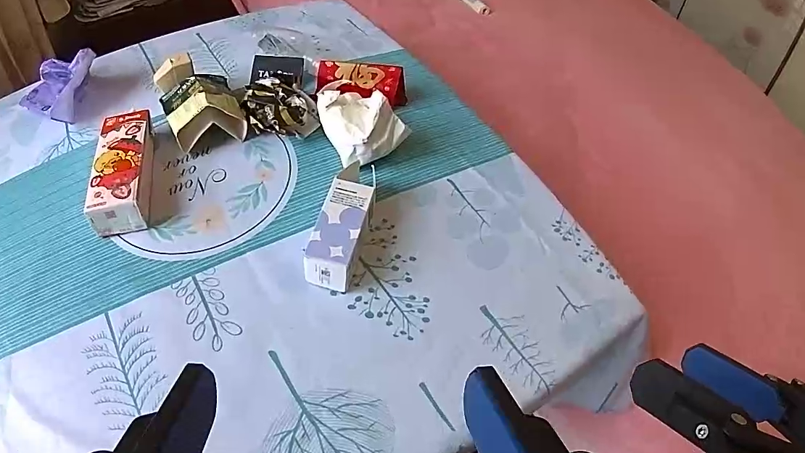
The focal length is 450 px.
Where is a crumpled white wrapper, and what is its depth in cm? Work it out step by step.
Location: (364, 120)
Edges: (327, 137), (389, 103)
Size in the image = sqrt((389 - 327)^2 + (137 - 103)^2) = 71 px
Physical size: about 6.4 cm
Depth = focal length * physical size / size in the image = 450 * 6.4 / 71 = 40.6 cm
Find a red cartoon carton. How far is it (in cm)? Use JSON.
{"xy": [118, 173], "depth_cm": 35.9}
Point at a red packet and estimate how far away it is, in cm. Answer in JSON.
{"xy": [364, 79], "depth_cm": 45.9}
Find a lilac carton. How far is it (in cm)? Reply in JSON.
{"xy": [337, 238], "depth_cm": 33.4}
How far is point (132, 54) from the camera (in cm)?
54.8
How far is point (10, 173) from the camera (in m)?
0.413
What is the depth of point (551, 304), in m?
0.351
